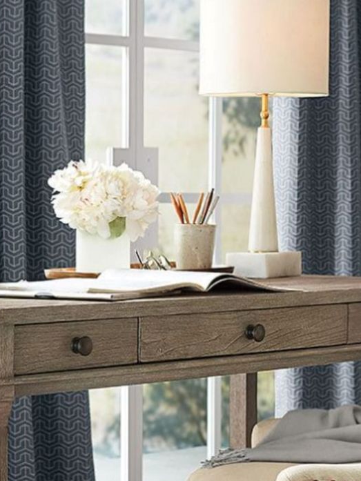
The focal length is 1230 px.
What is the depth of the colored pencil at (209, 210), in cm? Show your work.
Opposite edges: (218, 195), (204, 224)
Physical size across the line of sight ≈ 6.6 cm
Apparent size = sqrt((218 - 204)^2 + (224 - 195)^2) = 32 px
Depth = focal length * physical size / apparent size = 1230 * 6.6 / 32 = 253.7 cm
